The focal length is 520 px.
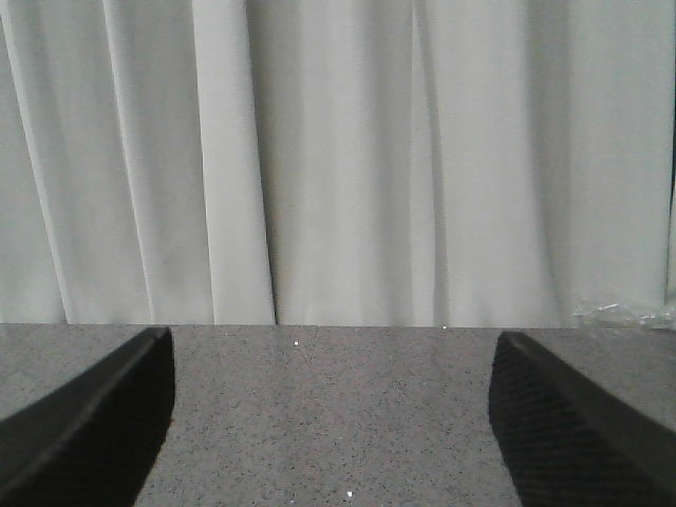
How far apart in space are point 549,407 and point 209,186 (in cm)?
67.8

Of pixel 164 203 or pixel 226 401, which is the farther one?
pixel 164 203

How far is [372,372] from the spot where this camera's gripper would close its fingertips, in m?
0.58

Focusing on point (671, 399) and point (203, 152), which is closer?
point (671, 399)

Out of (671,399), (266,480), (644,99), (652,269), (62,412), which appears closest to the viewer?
(62,412)

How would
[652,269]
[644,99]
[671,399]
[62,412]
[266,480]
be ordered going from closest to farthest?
[62,412]
[266,480]
[671,399]
[644,99]
[652,269]

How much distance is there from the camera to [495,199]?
2.354 ft

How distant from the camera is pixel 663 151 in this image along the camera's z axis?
68.0 centimetres

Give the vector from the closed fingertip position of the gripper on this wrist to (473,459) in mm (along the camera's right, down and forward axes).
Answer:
(138, 193, 413)

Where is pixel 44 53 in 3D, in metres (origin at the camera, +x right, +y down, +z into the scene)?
(-0.376, -0.240, 0.686)

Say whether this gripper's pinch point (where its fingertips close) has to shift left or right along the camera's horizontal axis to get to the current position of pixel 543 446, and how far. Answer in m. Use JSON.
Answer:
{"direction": "right", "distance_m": 0.038}

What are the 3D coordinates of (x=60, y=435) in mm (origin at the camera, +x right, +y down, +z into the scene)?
(-38, 27, 74)

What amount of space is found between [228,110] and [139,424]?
631 millimetres

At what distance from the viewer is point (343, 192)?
2.413 feet

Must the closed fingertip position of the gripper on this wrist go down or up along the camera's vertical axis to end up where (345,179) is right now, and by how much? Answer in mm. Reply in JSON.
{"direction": "up", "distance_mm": 113}

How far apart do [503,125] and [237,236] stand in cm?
39.1

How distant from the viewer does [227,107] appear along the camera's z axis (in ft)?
2.26

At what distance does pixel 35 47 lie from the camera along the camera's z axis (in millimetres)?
679

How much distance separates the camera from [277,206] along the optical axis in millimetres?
752

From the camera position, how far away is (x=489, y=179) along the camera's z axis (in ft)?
2.33

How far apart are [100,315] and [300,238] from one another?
1.110 ft

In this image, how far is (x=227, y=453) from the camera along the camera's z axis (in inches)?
21.80

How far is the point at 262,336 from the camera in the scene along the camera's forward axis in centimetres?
77.0

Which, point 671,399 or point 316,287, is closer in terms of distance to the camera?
point 671,399

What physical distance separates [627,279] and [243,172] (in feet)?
1.85

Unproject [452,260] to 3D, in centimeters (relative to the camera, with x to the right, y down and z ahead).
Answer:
(16.9, 3.2, 76.2)
